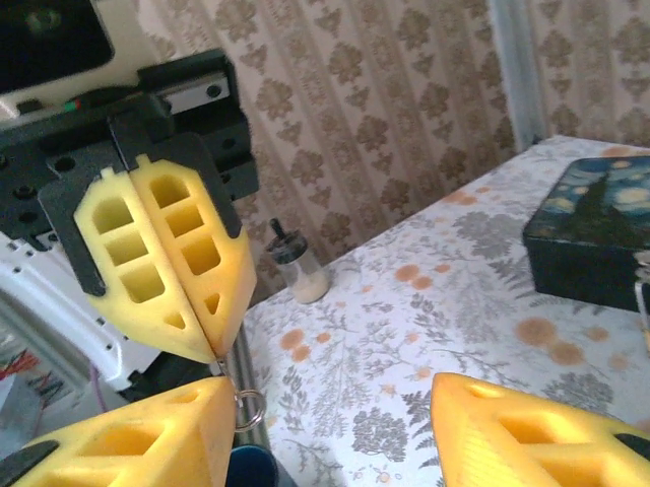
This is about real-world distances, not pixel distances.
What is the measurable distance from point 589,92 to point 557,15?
0.144 meters

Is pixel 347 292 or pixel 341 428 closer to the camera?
pixel 341 428

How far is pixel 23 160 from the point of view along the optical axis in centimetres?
12.6

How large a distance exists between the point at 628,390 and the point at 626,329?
0.072 meters

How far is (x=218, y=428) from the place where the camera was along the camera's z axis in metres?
0.081

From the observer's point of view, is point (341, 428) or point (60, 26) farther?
point (341, 428)

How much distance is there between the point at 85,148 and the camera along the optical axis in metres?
0.127

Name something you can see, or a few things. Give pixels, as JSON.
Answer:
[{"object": "key", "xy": [239, 395]}]

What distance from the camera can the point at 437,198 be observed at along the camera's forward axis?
0.855 meters

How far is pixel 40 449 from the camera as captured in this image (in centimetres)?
6.2

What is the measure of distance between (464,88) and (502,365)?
1.894 ft

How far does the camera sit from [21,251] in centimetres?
36.9

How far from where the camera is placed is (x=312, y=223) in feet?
2.585

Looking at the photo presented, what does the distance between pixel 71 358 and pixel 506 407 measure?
787 mm

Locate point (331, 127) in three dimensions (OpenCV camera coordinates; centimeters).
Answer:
(0.7, -21.4, 73.3)

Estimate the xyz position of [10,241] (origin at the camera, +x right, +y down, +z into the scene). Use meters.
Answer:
(-0.294, -0.001, 0.364)

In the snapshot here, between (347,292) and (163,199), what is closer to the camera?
(163,199)

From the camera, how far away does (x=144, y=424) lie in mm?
70
